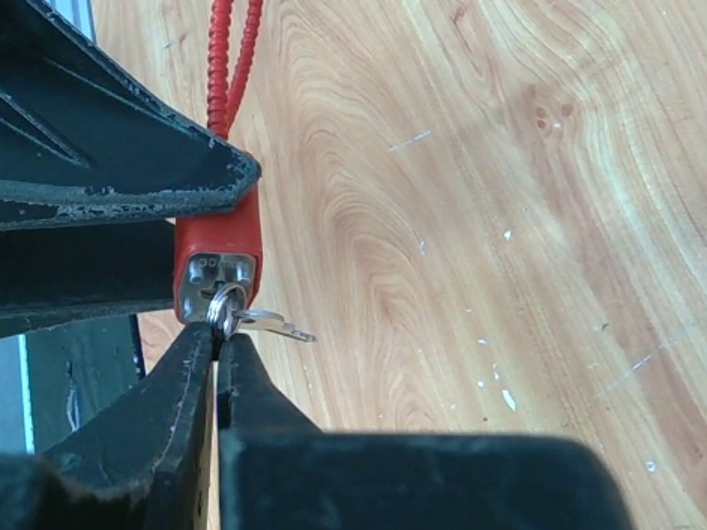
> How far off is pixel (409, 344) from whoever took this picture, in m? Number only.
0.310
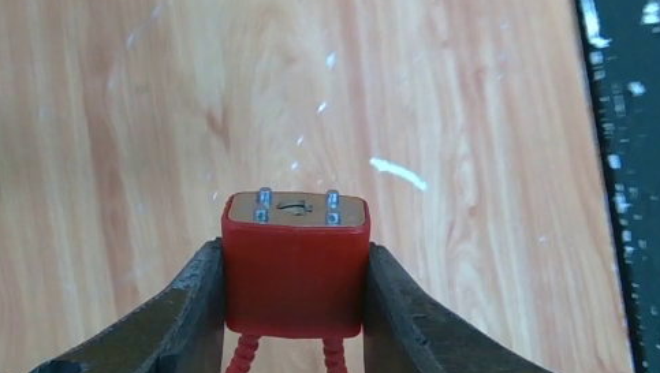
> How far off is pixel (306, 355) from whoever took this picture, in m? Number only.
0.316
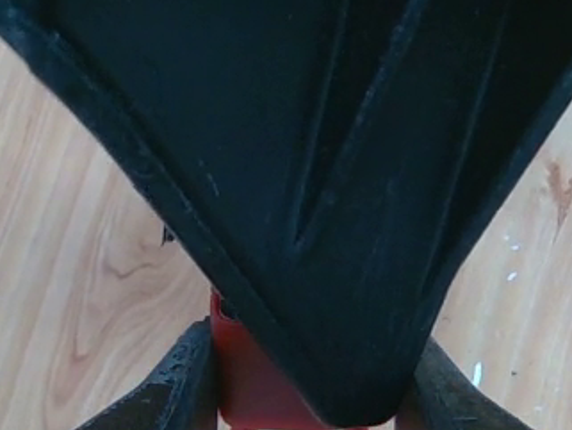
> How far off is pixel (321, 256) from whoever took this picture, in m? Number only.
0.099
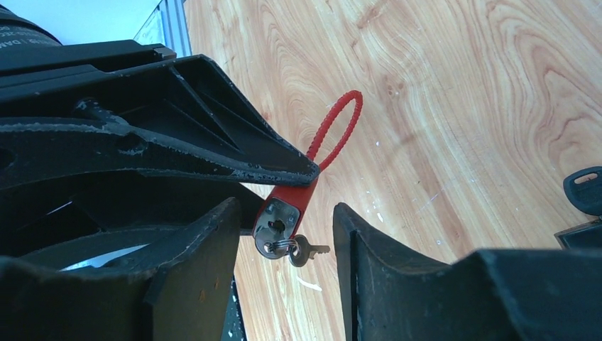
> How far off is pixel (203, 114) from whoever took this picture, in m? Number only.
0.129
